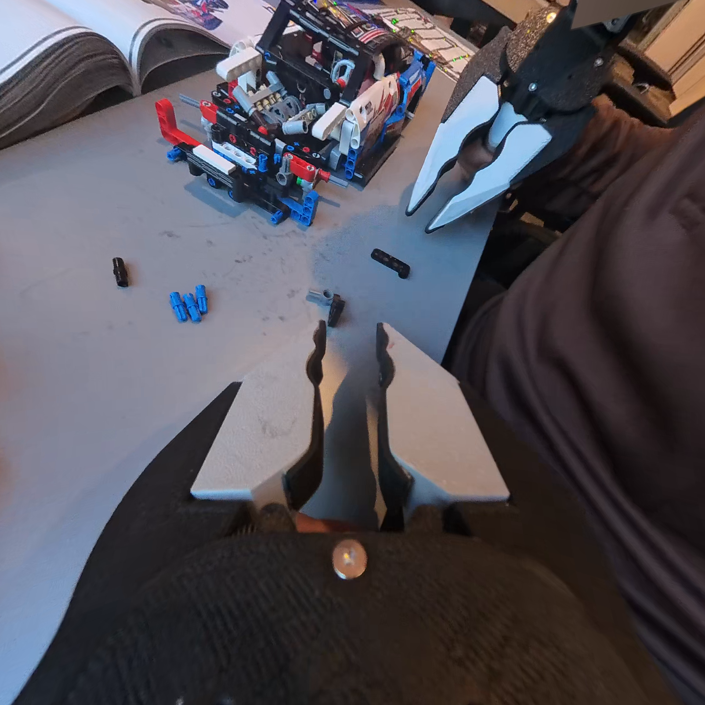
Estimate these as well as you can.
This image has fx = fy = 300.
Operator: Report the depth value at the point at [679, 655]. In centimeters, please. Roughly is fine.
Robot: 14 centimeters.
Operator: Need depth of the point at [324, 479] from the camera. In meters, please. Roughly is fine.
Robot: 0.14 meters.
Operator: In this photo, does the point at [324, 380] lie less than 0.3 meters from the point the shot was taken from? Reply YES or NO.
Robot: YES.
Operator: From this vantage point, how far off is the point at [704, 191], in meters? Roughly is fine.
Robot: 0.15 meters.
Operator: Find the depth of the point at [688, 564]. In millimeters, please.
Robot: 137 millimeters.
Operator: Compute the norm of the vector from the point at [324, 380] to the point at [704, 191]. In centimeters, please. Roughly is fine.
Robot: 22 centimeters.
